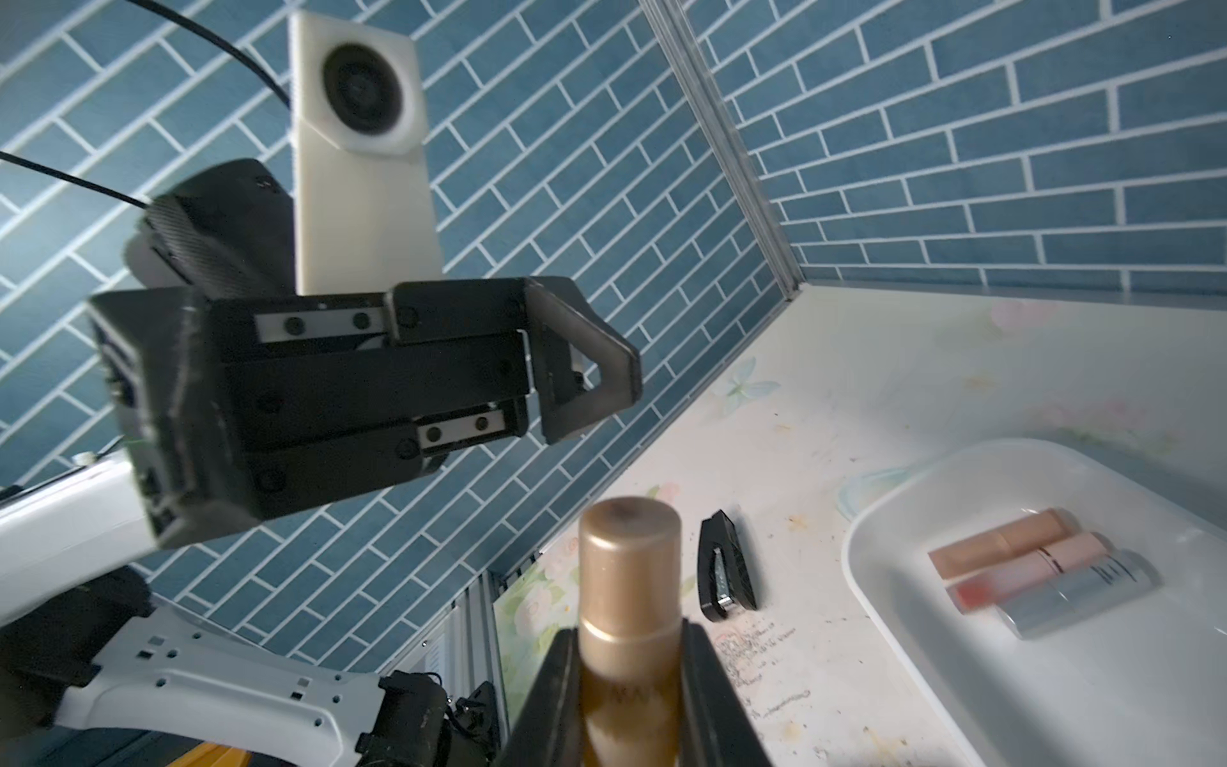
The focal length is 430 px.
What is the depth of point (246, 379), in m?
0.12
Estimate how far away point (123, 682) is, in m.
0.28
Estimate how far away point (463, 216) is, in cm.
59.0
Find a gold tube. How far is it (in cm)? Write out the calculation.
Location: (641, 730)
Edge pixels: (578, 632), (680, 632)
Size in the image = 680 - 578 = 102 px
Actual size ≈ 1.9 cm
Depth = focal length · actual size / size in the image = 430 · 1.9 / 102 = 8.0 cm
